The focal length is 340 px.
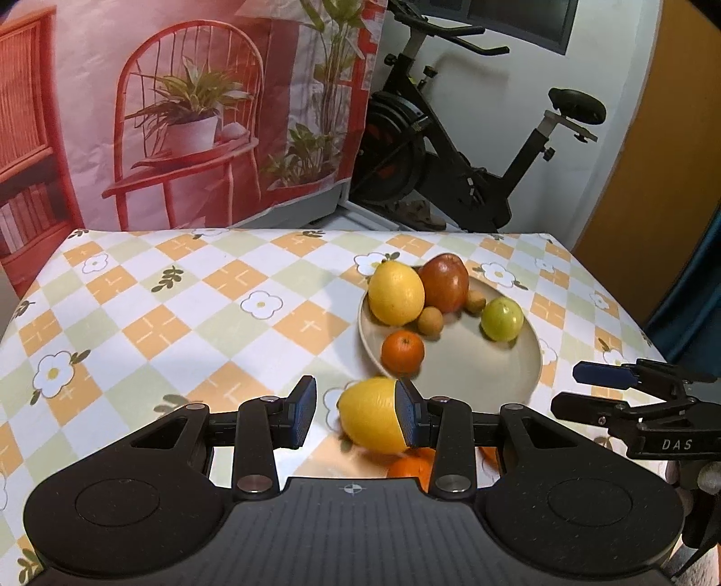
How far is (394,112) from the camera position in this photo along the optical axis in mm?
1146

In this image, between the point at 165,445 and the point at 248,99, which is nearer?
the point at 165,445

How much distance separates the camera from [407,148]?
3.962 ft

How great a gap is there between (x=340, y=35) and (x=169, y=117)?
2.008ft

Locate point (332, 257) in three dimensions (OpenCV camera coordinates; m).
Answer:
(-0.027, -0.062, 0.425)

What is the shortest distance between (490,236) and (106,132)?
2.542 feet

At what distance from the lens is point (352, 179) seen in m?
1.416

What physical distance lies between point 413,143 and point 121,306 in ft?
3.874

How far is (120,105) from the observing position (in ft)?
1.525

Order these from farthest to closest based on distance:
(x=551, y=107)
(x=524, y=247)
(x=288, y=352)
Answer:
(x=551, y=107) → (x=524, y=247) → (x=288, y=352)

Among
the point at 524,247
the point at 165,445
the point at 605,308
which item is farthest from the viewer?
the point at 524,247

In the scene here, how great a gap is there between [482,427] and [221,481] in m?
0.195

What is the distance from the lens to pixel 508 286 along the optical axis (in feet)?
1.434

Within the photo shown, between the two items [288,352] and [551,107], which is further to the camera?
[551,107]

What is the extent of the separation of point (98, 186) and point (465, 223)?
1231 millimetres

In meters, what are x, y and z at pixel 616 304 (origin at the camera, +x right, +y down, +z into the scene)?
(0.462, -0.003, 0.461)

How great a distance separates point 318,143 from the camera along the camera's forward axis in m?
1.048

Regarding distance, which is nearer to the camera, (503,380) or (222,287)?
(503,380)

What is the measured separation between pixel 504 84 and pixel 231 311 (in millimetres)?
1406

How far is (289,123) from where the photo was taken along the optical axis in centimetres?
89.8

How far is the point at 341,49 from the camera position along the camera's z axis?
85.4cm

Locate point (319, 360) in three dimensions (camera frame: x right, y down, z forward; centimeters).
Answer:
(-3.1, 5.0, 30.4)

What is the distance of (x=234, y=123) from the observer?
74.0cm
